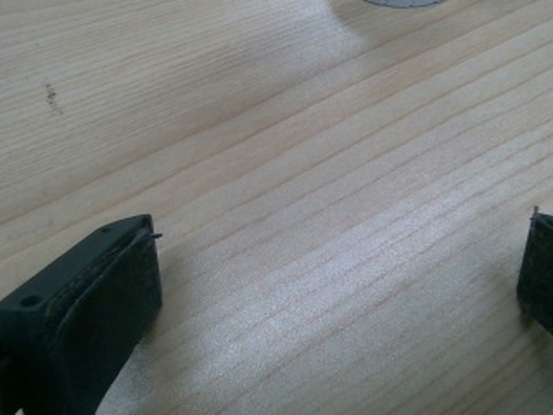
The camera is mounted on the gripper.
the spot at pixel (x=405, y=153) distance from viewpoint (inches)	4
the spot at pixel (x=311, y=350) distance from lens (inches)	4
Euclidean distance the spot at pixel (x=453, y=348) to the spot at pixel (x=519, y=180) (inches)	2
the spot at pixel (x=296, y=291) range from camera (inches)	4
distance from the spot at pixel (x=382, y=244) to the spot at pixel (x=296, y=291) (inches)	1
